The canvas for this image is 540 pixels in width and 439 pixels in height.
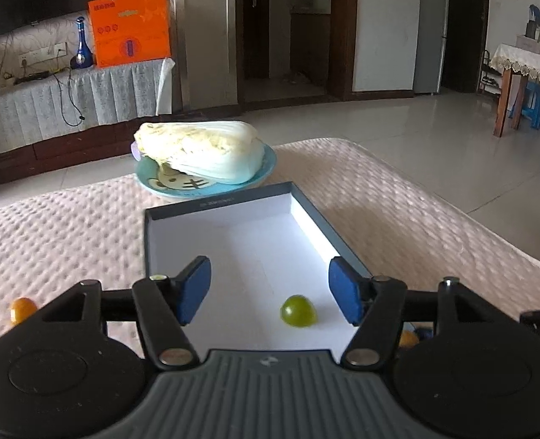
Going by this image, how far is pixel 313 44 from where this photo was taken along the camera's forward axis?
2.810m

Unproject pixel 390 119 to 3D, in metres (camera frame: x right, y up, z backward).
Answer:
(0.940, 0.760, -2.238)

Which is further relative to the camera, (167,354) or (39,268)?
(39,268)

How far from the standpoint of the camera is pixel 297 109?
238.0 centimetres

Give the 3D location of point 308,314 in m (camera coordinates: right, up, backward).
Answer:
(0.031, -0.078, -0.248)

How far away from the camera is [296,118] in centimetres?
221.7

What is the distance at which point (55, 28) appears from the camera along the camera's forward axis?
133.1cm

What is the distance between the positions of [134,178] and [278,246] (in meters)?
0.271

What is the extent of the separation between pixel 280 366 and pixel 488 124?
3.112 m

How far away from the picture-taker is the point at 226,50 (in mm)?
1883

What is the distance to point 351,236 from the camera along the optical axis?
13.88 inches

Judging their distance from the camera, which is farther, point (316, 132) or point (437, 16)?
point (437, 16)

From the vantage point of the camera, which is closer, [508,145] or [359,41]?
[508,145]

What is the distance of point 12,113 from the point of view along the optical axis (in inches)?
46.77

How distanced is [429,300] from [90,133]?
1764mm

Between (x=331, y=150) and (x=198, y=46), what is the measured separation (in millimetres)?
1692

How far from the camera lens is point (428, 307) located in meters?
0.090

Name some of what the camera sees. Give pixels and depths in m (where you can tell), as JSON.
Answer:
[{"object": "napa cabbage", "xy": [204, 151], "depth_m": 0.396}, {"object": "shallow box", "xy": [313, 216], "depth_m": 0.327}, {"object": "green grape", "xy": [299, 311], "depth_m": 0.246}, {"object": "blue plate", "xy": [259, 178]}]
